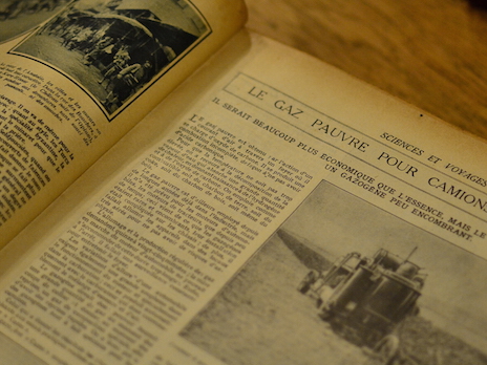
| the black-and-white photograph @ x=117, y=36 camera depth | 15.7 in. |
